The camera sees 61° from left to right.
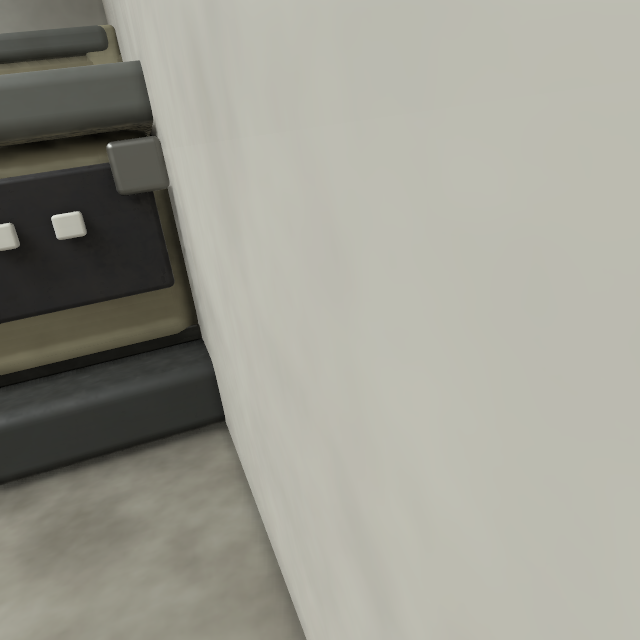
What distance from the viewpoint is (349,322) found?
0.962 ft

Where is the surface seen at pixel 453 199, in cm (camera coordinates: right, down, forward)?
(4.1, -3.7, 16.7)

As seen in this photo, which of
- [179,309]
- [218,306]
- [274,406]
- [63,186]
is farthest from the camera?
[179,309]

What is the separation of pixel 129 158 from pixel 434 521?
1.501 metres

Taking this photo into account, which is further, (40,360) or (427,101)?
(40,360)

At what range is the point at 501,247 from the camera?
0.150 metres

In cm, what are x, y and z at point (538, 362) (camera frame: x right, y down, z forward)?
(5.9, 1.1, 14.6)

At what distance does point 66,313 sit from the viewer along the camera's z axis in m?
1.736

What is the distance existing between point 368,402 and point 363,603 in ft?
0.729

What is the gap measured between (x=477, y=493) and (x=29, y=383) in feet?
6.077

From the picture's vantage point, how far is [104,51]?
3.235m

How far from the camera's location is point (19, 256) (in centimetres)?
154.9

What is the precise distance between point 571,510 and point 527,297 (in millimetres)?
60

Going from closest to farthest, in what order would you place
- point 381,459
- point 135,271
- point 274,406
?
point 381,459 → point 274,406 → point 135,271

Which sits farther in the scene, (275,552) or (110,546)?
(110,546)

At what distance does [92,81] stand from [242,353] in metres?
1.131

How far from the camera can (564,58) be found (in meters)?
0.114

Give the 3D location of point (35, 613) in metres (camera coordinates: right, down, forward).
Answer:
(-0.568, 0.586, 1.079)

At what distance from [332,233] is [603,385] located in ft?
0.594

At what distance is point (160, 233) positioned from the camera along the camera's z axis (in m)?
1.658

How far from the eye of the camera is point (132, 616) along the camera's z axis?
1032mm

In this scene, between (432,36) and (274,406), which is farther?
(274,406)

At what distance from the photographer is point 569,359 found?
0.134 meters
